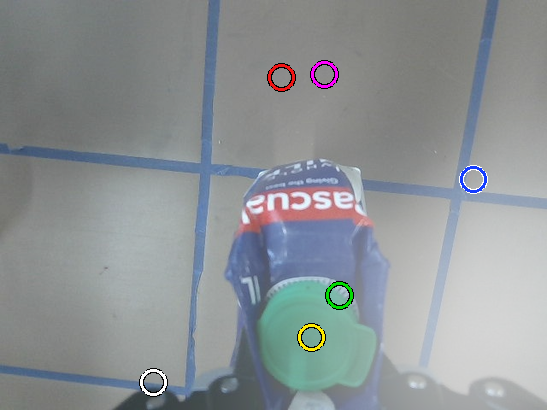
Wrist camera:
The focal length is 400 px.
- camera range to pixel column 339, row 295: 4.8 in.
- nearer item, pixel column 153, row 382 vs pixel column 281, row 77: Pixel column 281, row 77.
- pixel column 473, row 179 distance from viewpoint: 14.5 in.
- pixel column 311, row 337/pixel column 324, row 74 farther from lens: Pixel column 324, row 74.
